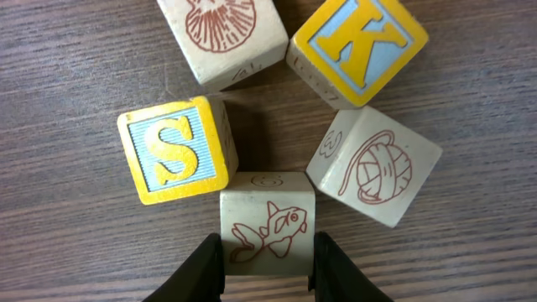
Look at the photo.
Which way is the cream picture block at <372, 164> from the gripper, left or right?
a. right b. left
a
